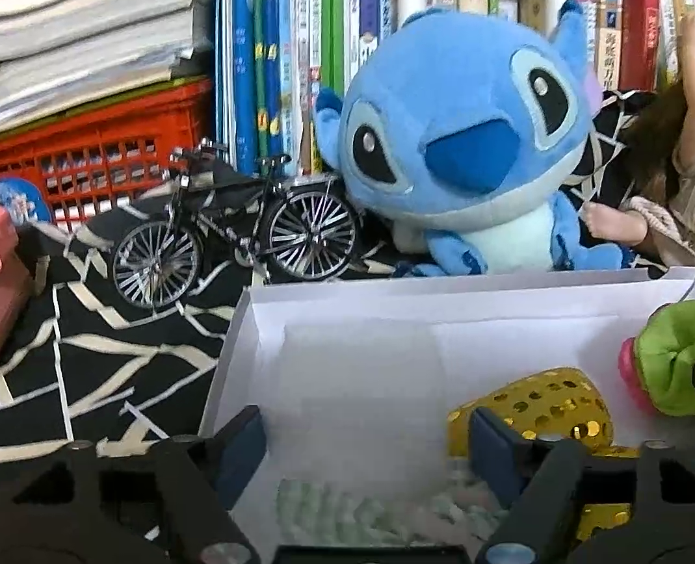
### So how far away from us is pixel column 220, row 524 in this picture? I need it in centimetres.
Looks like 6.7 centimetres.

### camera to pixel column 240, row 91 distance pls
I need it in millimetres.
About 324 millimetres from the camera.

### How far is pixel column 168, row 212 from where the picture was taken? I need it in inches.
11.6 inches.

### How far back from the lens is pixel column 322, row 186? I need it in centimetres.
Roughly 32.4 centimetres from the viewpoint.

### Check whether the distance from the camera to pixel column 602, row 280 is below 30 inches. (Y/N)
Y

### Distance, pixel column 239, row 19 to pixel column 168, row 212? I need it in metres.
It comes to 0.142 metres.

